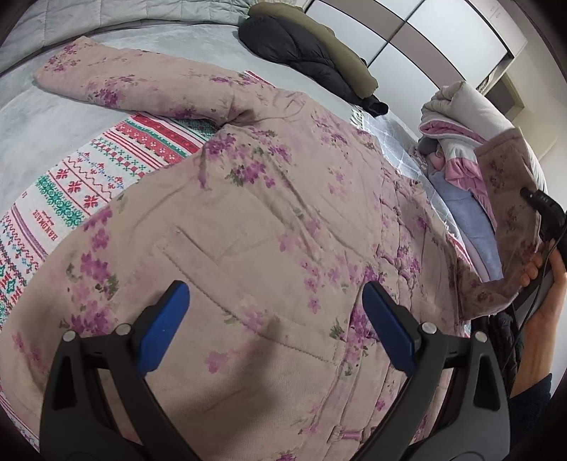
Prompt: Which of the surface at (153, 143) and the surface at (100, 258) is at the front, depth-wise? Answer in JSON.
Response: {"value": "surface at (100, 258)"}

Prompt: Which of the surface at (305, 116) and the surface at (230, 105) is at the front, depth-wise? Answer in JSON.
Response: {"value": "surface at (230, 105)"}

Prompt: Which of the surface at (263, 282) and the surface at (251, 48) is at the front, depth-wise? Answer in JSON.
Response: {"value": "surface at (263, 282)"}

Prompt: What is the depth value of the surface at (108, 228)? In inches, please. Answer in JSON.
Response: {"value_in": 4.5}

